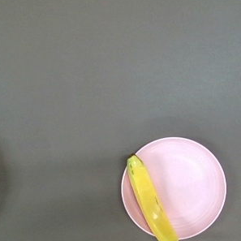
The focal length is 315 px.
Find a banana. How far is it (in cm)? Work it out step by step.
Position in the image: (155, 207)
Opposite edges: (142, 212), (161, 203)
Size in the image = √((161 - 142)² + (212 - 203)²) = 21 px
True size ≈ 3.8 cm
Distance from the camera = focal length × true size / size in the image = 315 × 3.8 / 21 = 57.0 cm
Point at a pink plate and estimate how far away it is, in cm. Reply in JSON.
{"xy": [194, 182], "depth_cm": 60.4}
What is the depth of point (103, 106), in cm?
60.5
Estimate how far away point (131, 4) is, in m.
0.59
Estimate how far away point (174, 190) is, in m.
0.61
